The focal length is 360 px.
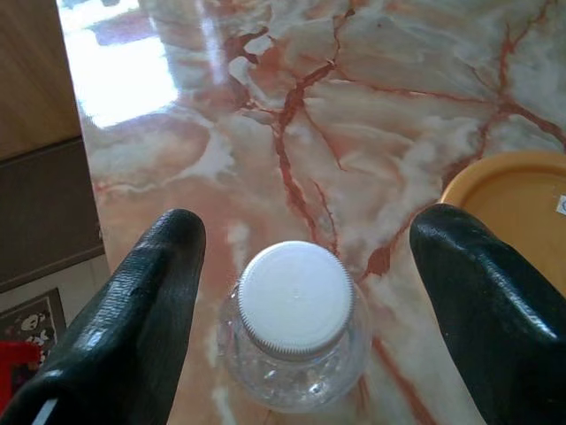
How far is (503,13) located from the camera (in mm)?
354

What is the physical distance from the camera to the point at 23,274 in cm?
101.9

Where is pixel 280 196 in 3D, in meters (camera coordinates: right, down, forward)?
(-0.004, -0.011, 0.252)

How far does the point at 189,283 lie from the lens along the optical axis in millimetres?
90

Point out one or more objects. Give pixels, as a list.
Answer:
- small clear plastic bottle (295,328)

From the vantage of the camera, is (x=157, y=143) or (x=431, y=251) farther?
(x=157, y=143)

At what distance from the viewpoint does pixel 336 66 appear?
31.8cm

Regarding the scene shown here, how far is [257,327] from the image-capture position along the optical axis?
0.265 feet

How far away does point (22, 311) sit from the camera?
961 mm

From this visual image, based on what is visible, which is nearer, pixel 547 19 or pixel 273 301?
pixel 273 301

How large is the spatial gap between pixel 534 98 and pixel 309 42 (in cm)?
20.1

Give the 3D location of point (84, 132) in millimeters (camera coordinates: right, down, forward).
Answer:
(-161, -64, 285)

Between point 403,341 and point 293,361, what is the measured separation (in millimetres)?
144

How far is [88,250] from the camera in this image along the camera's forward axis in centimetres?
104.8

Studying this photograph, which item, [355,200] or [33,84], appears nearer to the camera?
[355,200]

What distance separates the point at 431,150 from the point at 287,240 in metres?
0.13

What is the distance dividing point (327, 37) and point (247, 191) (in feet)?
0.61

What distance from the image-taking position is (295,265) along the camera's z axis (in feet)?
0.29
